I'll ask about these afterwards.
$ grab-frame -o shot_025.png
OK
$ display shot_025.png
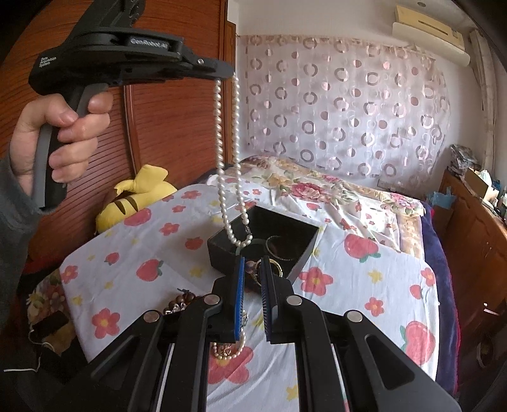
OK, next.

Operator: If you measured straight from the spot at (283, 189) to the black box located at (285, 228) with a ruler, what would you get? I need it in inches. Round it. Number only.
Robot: 32
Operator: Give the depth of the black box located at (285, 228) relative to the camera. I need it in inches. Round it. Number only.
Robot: 13
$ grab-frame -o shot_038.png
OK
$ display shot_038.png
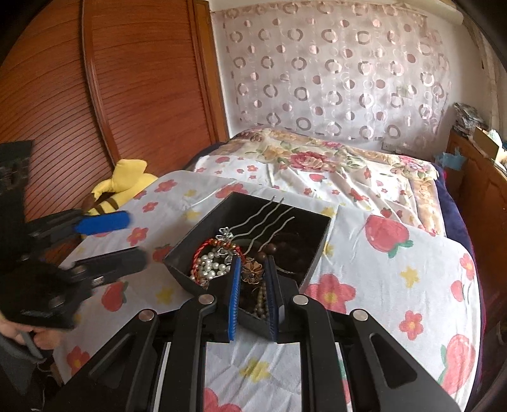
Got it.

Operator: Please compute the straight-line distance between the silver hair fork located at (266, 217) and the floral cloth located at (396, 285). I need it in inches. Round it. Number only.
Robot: 7
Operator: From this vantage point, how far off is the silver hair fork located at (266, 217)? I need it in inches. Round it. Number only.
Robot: 9
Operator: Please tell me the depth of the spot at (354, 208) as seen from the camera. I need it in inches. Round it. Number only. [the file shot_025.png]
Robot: 37
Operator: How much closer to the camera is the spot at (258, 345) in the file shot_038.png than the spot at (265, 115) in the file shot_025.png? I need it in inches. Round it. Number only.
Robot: 74
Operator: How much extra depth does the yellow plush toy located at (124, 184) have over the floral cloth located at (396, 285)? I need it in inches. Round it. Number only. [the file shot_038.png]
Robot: 16
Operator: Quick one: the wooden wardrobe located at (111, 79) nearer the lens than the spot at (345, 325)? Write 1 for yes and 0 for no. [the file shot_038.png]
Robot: 0
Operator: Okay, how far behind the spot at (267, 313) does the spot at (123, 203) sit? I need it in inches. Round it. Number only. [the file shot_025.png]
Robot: 22
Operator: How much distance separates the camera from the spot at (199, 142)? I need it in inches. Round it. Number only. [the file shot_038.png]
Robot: 46
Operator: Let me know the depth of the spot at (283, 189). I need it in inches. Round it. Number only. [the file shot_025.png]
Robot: 44
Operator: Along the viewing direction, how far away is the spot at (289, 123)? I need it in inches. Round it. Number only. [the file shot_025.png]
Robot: 76
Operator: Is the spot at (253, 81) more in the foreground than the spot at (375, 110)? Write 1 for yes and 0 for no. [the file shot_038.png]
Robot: 0
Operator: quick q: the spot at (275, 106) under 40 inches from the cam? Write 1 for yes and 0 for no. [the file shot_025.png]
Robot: 0
